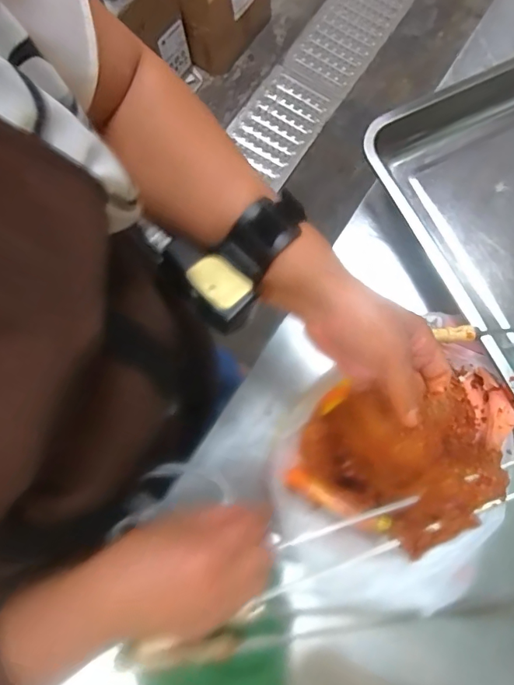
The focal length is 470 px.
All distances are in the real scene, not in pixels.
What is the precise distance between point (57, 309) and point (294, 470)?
0.964ft

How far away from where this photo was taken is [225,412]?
47.7 cm

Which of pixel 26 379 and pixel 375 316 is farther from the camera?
pixel 375 316

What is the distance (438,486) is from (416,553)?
0.192 ft

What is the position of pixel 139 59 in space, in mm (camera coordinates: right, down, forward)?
(-71, -181, 314)

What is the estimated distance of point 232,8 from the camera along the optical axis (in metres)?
1.323

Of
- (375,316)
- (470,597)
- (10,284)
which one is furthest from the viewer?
(470,597)

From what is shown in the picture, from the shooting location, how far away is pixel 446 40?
4.806 ft

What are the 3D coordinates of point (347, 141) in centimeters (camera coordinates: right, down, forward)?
(30.8, -64.6, 149.2)

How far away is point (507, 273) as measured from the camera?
1.557 ft

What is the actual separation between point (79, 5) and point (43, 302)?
15.1 centimetres

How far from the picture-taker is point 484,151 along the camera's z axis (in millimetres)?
520

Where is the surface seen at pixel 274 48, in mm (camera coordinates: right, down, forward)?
(71, -943, 1518)

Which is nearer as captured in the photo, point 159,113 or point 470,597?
point 159,113

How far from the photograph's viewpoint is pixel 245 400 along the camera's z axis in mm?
475

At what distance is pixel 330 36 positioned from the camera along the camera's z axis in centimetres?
149.9

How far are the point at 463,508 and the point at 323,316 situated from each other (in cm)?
21.5

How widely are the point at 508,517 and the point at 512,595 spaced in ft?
0.233

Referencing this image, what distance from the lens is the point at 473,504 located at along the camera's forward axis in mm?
376

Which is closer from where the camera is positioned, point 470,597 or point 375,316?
point 375,316

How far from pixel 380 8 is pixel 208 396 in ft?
5.133

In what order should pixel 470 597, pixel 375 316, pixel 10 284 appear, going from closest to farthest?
pixel 10 284 → pixel 375 316 → pixel 470 597

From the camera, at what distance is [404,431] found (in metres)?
0.328
